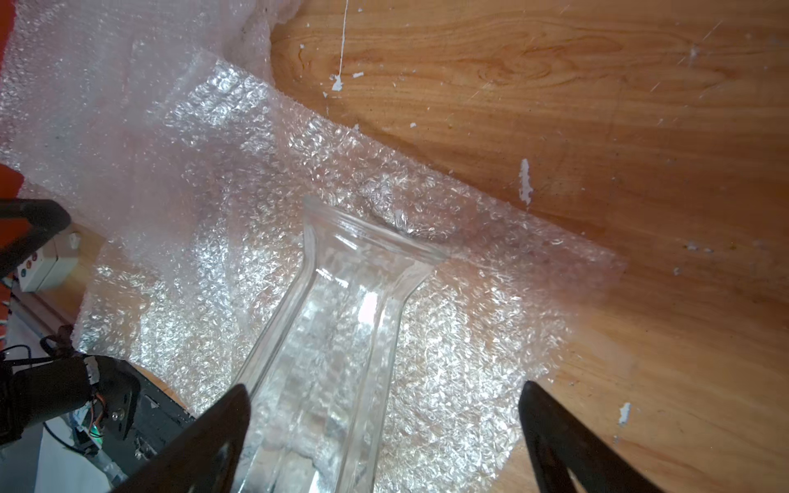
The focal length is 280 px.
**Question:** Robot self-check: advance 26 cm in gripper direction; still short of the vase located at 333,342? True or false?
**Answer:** false

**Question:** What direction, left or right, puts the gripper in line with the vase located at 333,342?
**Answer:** left

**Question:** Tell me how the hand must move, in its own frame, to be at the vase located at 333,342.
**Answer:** left by 4.7 cm, down by 9.0 cm and forward by 11.3 cm

